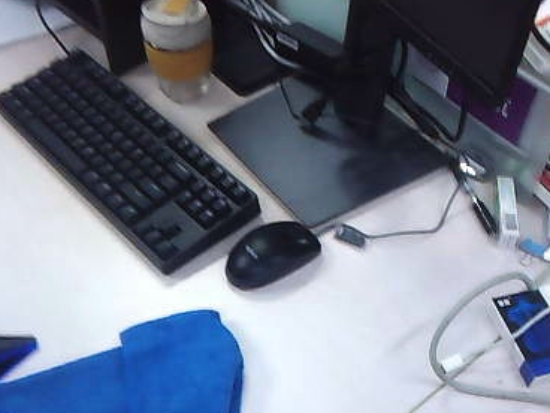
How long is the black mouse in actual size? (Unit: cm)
Estimated 10.5 centimeters.

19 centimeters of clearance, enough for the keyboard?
yes

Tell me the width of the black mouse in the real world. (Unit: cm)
It's about 6.2 centimeters across.

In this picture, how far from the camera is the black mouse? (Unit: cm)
Depth: 72.4 centimeters.

